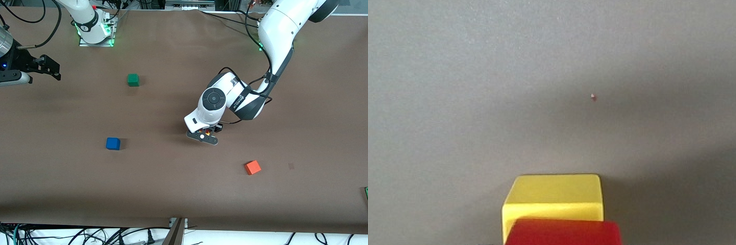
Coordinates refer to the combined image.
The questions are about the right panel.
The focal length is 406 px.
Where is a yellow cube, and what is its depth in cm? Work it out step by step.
Location: (553, 197)
Endpoints: (502, 212), (601, 188)
Span in the image = √((601 − 502)² + (212 − 188)²) = 102 px
True span ≈ 5.4 cm
Depth = focal length × true span / span in the image = 406 × 5.4 / 102 = 21.5 cm
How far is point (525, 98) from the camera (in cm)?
23.4
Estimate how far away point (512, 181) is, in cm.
24.1
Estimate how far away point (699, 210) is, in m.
0.247
